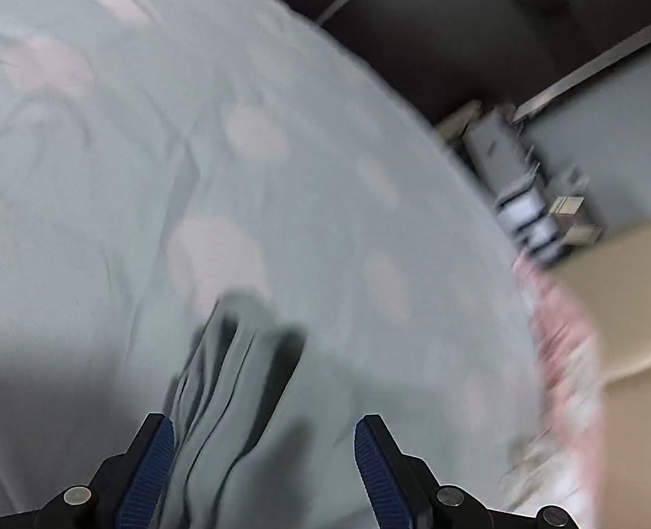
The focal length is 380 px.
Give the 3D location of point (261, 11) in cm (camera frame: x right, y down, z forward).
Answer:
(-7.7, -39.0, 48.4)

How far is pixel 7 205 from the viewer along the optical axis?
13.2 cm

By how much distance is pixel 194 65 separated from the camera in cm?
28.9

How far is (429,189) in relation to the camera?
559 millimetres

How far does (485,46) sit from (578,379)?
128.5cm

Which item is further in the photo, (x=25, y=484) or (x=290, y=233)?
(x=290, y=233)

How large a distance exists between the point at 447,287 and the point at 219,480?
1.169ft

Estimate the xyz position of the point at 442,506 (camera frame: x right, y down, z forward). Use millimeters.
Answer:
(28, 51, 69)

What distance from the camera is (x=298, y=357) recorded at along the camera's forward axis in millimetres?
206

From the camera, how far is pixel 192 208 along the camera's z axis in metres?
0.214

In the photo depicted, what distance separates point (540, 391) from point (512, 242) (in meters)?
0.408

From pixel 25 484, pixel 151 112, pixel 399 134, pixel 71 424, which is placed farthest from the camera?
pixel 399 134

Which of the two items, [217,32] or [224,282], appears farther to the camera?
[217,32]

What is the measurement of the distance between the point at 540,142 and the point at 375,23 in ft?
2.733

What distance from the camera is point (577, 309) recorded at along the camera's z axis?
2.645 feet

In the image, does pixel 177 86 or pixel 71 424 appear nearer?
pixel 71 424

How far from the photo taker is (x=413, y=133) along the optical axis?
0.660 m

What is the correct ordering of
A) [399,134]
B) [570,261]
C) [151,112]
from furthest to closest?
1. [570,261]
2. [399,134]
3. [151,112]

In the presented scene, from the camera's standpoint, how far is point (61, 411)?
11.4 cm

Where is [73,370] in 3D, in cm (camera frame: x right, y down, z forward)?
(-10.2, 4.1, 12.6)

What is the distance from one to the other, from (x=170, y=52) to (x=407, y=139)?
0.426 meters

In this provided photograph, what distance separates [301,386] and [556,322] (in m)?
0.774

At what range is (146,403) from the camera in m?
0.143
